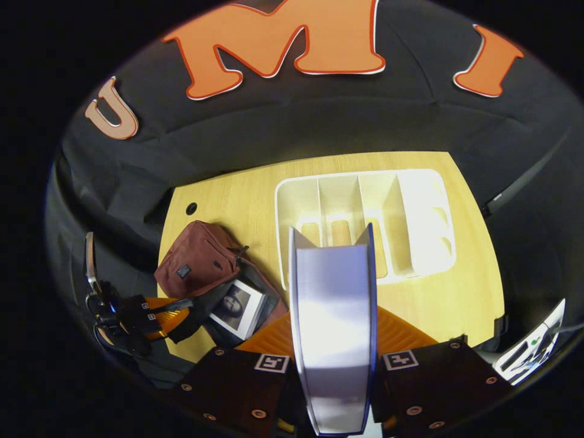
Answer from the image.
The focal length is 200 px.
**Compute the norm of the vector from the book at column 335, row 329 to the wooden table at column 463, row 292. In m, please.**
0.528

**If you measured straight from the spot at column 454, row 277 to the spot at column 348, row 333 with a ruler, what would you get? In m, please.**
0.507

**is the book at column 335, row 329 nearer to camera compared to the wooden table at column 463, row 292
Reply YES or NO.**
YES.

**Could you tell me how far apart the spot at column 437, row 215 and the spot at column 423, row 140 really are? In m, please.**
0.321

**What's the range from the camera to the spot at column 298, row 107? In m, please.**
0.346

